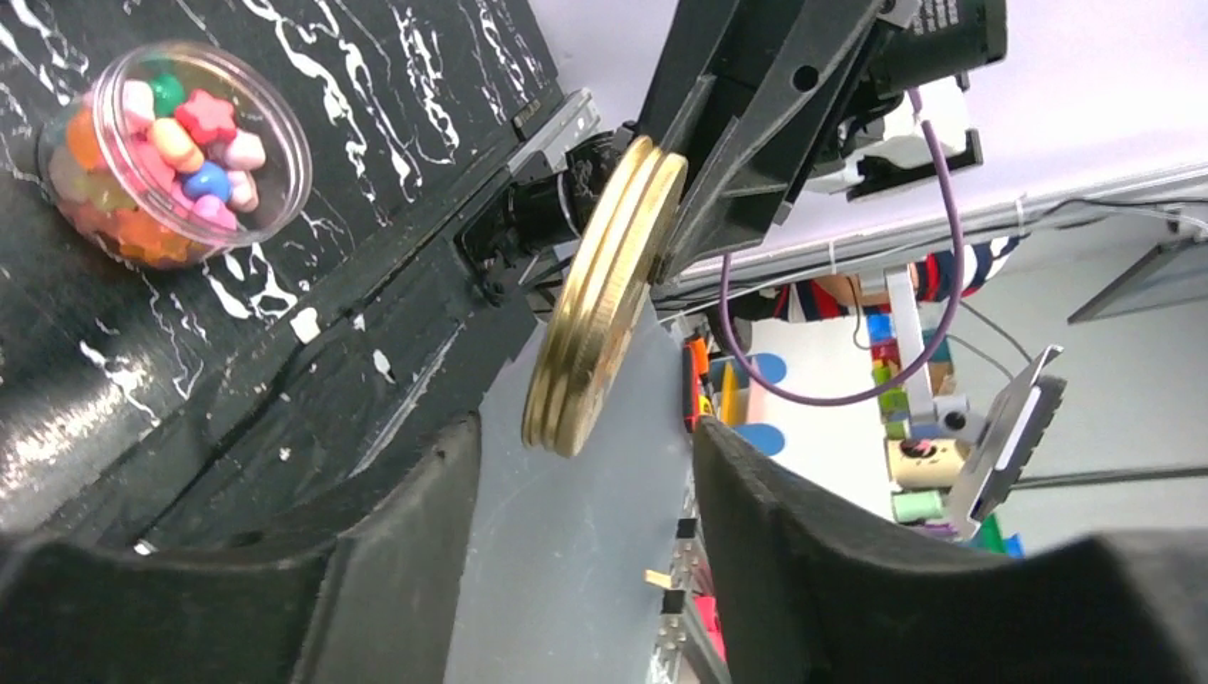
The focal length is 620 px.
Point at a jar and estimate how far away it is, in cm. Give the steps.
Location: (174, 170)
Edge pixels: (89, 238), (269, 83)
Apparent size = sqrt((269 - 89)^2 + (238 - 83)^2) = 238 px
Physical size: about 10.2 cm
Depth = focal length * physical size / apparent size = 620 * 10.2 / 238 = 26.6 cm
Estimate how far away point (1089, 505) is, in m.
2.529
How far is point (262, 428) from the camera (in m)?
0.319
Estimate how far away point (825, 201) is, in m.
0.765
